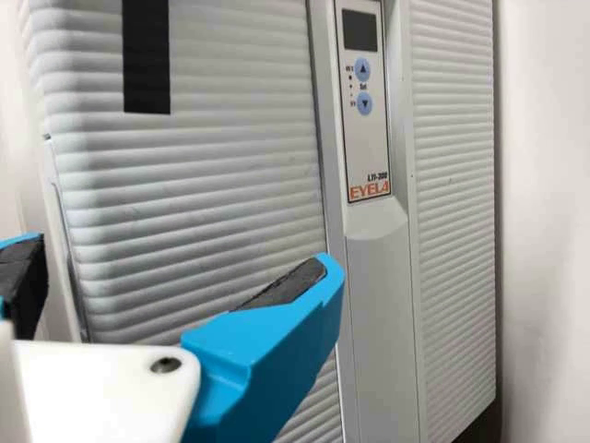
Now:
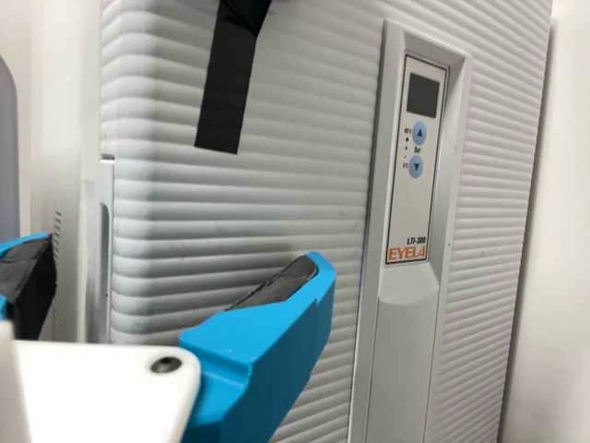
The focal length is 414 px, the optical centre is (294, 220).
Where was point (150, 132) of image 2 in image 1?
[77, 104]
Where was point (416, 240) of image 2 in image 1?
[377, 176]
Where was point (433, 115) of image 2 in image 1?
[375, 49]
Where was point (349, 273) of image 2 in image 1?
[311, 216]
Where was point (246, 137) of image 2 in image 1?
[177, 96]
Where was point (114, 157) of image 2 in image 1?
[50, 135]
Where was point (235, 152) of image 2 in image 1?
[168, 113]
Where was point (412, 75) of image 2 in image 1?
[344, 11]
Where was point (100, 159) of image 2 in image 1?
[43, 140]
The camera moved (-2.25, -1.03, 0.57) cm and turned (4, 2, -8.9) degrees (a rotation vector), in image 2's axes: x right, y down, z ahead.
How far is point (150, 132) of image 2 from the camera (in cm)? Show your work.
Same point in image 1: (77, 104)
Lens distortion: small
Without the rotation = (77, 104) rotated by (-4, -2, 8.9) degrees = (81, 100)
Disparity in x = 81 - 150 = -69 px
Pixels from centre = 81 - 294 = -213 px
Depth = (focal length * move right - pixels from centre * move ahead) / disparity = (414 * (-2.25) - (-213) * 0.57) / (-69) = (-931.5 - (-121.41)) / (-69) = -810.09 / (-69) = 11.7 cm
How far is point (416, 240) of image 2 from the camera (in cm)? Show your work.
Same point in image 1: (377, 176)
Lens distortion: small
Without the rotation = (377, 176) rotated by (-4, -2, 8.9) degrees = (365, 217)
Disparity in x = 365 - 416 = -51 px
Pixels from centre = 365 - 294 = 71 px
Depth = (focal length * move right - pixels from centre * move ahead) / disparity = (414 * (-2.25) - 71 * 0.57) / (-51) = (-931.5 - 40.47) / (-51) = -971.97 / (-51) = 19.1 cm
